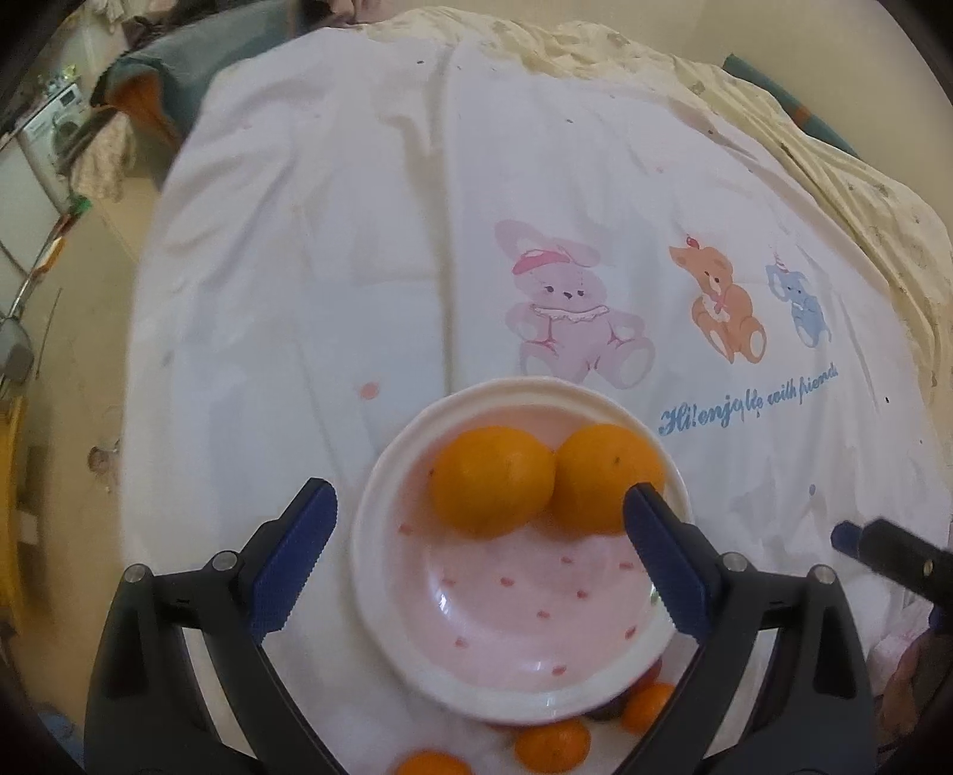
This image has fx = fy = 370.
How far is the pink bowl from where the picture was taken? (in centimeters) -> 17.5cm
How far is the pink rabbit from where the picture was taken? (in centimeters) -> 25.5cm
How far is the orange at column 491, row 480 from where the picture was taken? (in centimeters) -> 16.0cm
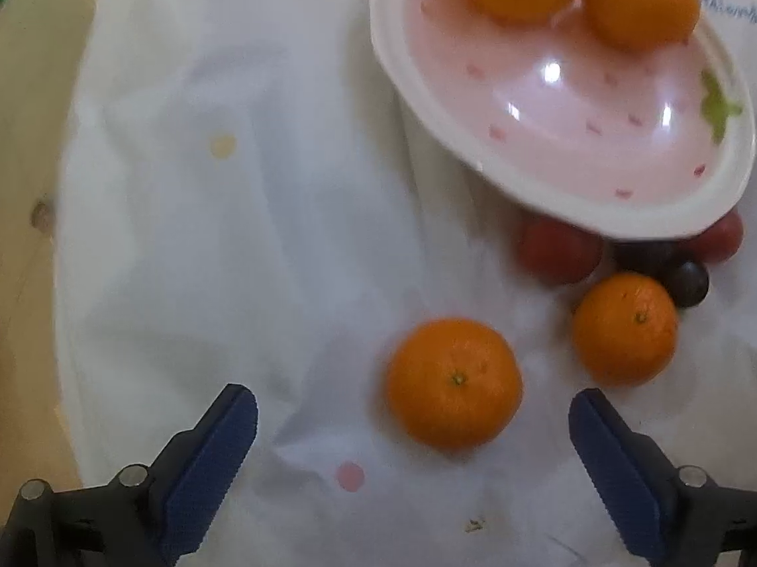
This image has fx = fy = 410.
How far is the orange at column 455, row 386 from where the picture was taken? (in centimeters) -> 11.9cm
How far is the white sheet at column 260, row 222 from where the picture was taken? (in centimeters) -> 13.3cm
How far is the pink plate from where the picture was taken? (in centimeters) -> 16.5cm
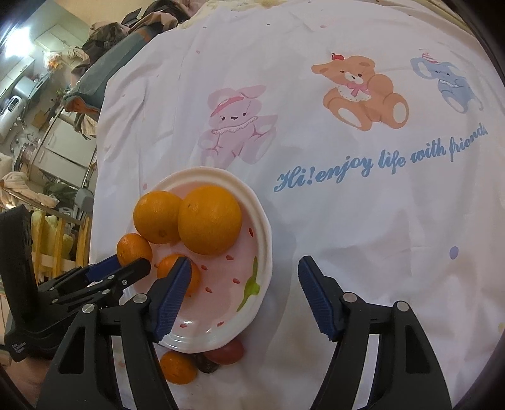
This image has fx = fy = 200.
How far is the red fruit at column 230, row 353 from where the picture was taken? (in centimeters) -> 13.7cm
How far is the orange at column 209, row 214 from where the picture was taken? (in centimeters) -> 15.7cm
